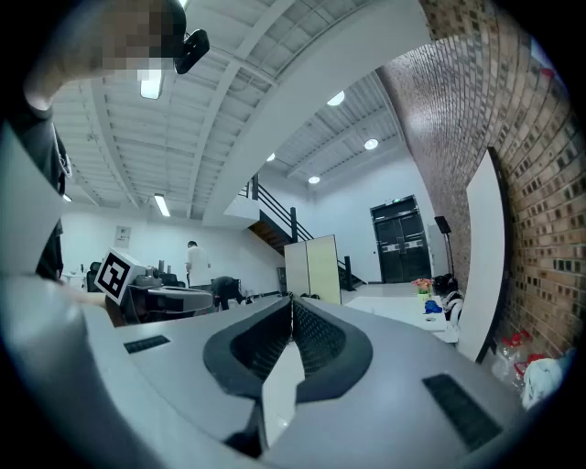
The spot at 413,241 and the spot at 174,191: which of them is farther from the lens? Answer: spot at 413,241
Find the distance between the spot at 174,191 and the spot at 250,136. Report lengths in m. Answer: 2.79
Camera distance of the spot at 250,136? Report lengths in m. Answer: 1.31
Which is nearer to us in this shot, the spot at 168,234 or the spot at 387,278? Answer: spot at 168,234
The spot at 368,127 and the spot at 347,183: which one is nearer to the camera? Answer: spot at 368,127
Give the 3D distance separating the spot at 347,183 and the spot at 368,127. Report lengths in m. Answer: 2.79
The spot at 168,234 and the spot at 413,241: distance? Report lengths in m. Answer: 8.40
